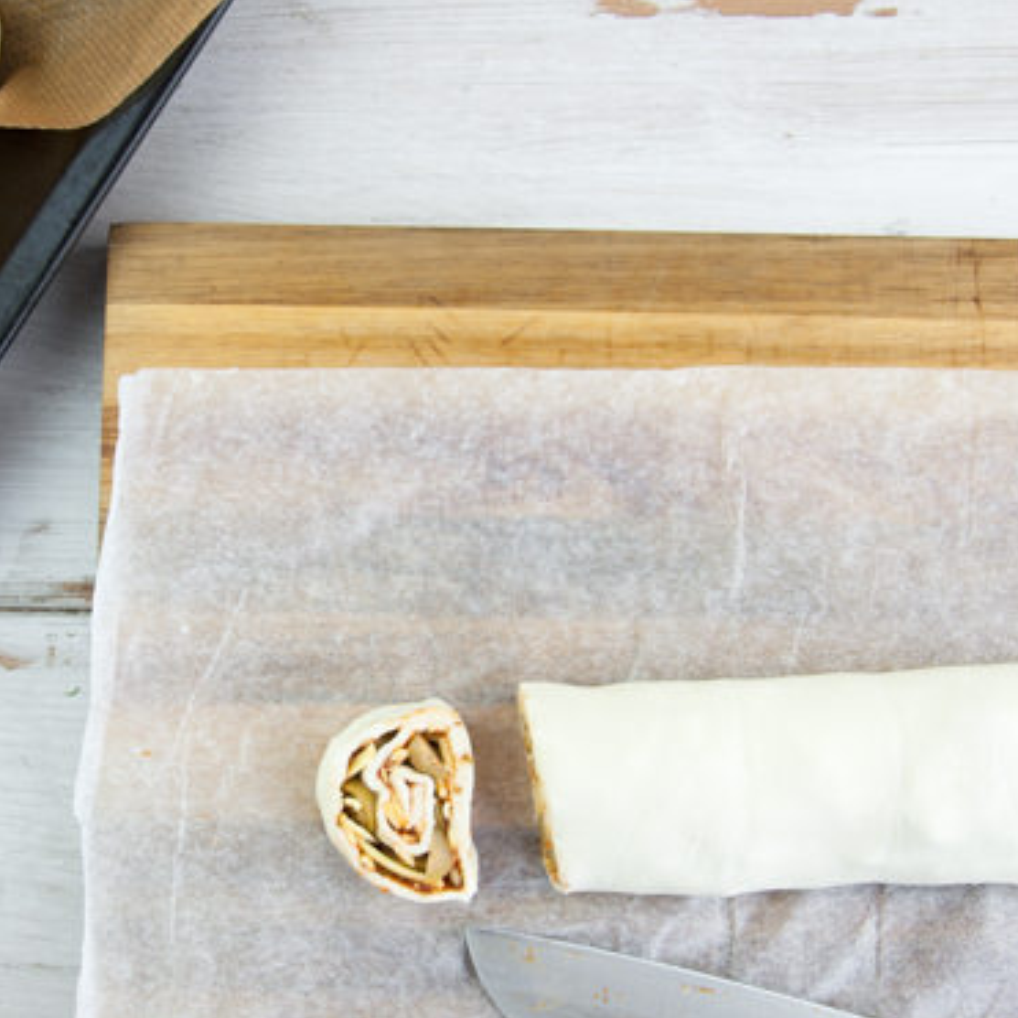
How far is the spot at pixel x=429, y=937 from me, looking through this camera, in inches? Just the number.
18.7
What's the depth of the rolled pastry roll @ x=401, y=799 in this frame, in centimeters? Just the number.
45.0
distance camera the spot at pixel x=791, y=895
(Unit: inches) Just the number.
18.9
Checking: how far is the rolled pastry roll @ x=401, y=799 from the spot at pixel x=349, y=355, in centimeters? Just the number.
13.4
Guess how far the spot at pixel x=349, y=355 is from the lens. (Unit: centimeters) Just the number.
49.7
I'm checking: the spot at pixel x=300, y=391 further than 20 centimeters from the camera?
Yes
